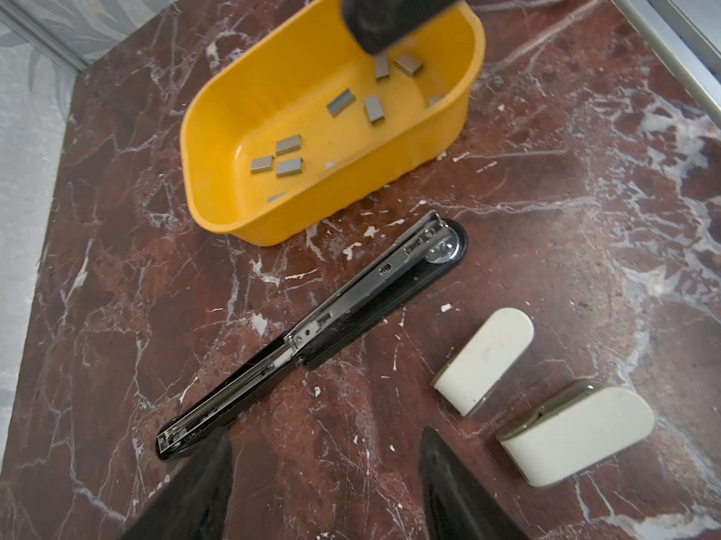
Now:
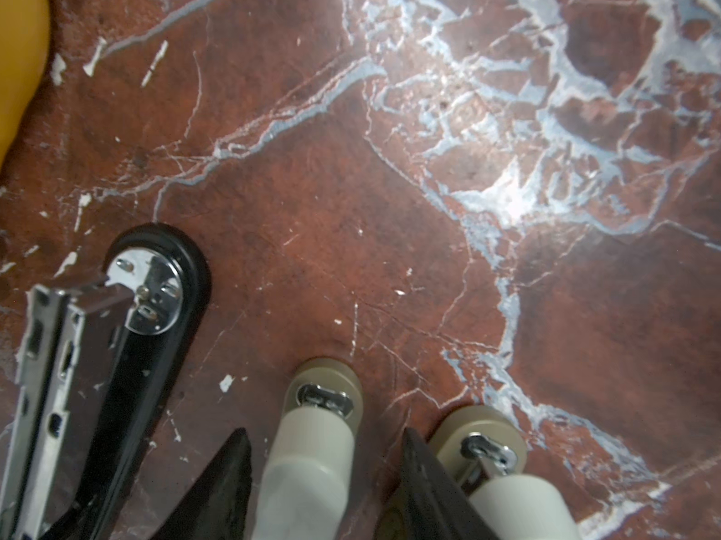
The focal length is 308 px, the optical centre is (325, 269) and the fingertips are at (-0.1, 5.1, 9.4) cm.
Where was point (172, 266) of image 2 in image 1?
[458, 238]
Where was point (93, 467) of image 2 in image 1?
[360, 311]
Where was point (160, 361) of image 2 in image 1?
[425, 276]
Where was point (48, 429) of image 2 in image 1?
[381, 269]
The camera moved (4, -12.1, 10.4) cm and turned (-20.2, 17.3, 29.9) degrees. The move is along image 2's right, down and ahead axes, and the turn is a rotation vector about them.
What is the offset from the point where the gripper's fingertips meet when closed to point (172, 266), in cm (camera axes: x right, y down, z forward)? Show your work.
In image 1: (458, 238)
Lens distortion: small
Without the rotation = (458, 238) rotated by (20.2, -17.3, -29.9) degrees = (308, 85)
Parallax in y = 85 - 266 = -181 px
Pixels from centre = 85 - 269 = -184 px
Depth = (focal length * move down - pixels from centre * move ahead) / parallax = (308 * (-12.1) - (-184) * 10.4) / (-181) = (-3726.8 - (-1913.6)) / (-181) = -1813.2 / (-181) = 10.0 cm
Right of the camera = (x - centre x) * depth / focal length = (172 - 325) * 10.0 / 308 = -5.0 cm
Down from the camera = (y - centre y) * depth / focal length = (266 - 269) * 10.0 / 308 = -0.1 cm
From the fingertips = (right, down, depth) - fingertips = (-5.0, -0.1, 10.0) - (-0.1, 5.1, 9.4) = (-4.9, -5.2, 0.6) cm
Between the fingers? no
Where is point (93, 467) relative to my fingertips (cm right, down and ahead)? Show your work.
In image 1: (360, 311)
Lens distortion: small
Without the rotation = (360, 311) rotated by (20.2, -17.3, -29.9) degrees = (257, 206)
Parallax in y = 206 - 467 = -261 px
Pixels from centre = 206 - 269 = -63 px
Depth = (focal length * move down - pixels from centre * move ahead) / parallax = (308 * (-12.1) - (-63) * 10.4) / (-261) = (-3726.8 - (-655.2)) / (-261) = -3071.6 / (-261) = 11.8 cm
Right of the camera ≈ -8.9 cm
Down from the camera ≈ 7.1 cm
From the fingertips = (right, down, depth) - fingertips = (-8.9, 7.1, 11.8) - (-0.1, 5.1, 9.4) = (-8.8, 2.0, 2.4) cm
Between the fingers? no
